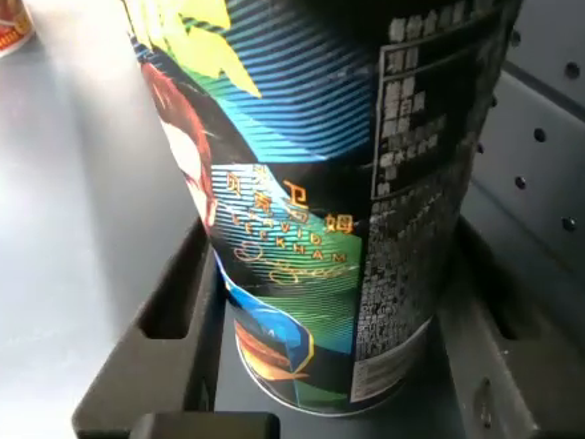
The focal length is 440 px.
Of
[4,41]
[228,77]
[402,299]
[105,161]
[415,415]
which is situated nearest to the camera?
[228,77]

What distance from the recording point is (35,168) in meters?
0.259

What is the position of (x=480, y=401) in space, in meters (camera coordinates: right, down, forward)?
(0.037, 0.036, 0.085)

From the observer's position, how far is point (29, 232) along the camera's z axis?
223 mm

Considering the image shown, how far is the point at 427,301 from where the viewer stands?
101mm

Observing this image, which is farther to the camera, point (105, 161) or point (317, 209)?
point (105, 161)

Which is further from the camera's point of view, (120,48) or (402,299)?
(120,48)

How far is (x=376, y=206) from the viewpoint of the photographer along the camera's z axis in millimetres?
71

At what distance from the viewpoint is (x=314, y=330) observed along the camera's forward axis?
0.096 metres

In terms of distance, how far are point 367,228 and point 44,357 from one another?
0.512 feet

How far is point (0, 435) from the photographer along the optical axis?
151mm

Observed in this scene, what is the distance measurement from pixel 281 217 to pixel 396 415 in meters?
0.104

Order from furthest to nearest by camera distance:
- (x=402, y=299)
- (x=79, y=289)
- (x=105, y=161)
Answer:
(x=105, y=161), (x=79, y=289), (x=402, y=299)

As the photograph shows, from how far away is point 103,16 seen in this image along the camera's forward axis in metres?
0.369

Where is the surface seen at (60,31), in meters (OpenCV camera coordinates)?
(-0.188, -0.153, 0.356)

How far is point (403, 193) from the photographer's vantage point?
70mm

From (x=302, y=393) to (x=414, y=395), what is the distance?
0.051m

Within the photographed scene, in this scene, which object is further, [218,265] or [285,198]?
[218,265]

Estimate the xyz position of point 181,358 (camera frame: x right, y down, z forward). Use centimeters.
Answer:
(-2.0, 2.5, 7.9)

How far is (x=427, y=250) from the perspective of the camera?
0.085 metres

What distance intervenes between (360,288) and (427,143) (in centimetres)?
3.3

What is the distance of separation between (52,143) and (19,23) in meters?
0.125

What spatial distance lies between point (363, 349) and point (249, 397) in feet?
0.218
